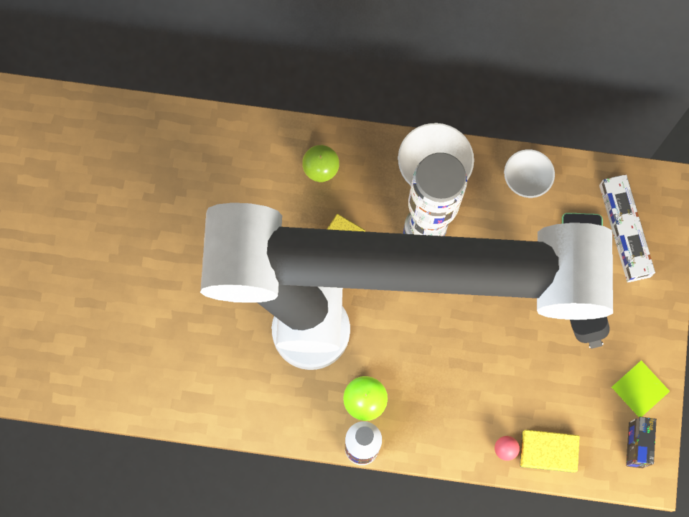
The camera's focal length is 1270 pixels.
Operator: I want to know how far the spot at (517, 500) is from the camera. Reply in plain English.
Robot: The picture puts the spot at (517, 500) at a depth of 309 centimeters.
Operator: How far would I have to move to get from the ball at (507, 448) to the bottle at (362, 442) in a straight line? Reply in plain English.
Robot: The real-world distance between the ball at (507, 448) and the bottle at (362, 442) is approximately 29 centimeters.
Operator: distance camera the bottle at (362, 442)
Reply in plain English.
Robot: The bottle at (362, 442) has a depth from the camera of 203 centimeters.
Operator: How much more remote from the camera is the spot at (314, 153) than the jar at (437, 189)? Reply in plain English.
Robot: Behind the jar at (437, 189), at a greater camera distance, sits the spot at (314, 153), by 35 centimeters.
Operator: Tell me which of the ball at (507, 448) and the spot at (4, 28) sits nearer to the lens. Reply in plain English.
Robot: Comparing how far the ball at (507, 448) and the spot at (4, 28) are from the camera, the nearer is the ball at (507, 448).
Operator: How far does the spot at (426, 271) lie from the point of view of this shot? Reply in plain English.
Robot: Measured from the camera, the spot at (426, 271) is 173 centimeters away.
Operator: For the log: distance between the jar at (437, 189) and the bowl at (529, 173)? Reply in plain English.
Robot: The distance from the jar at (437, 189) to the bowl at (529, 173) is 45 centimeters.
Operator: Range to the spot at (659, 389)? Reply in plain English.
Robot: The distance from the camera to the spot at (659, 389) comes out to 225 centimeters.
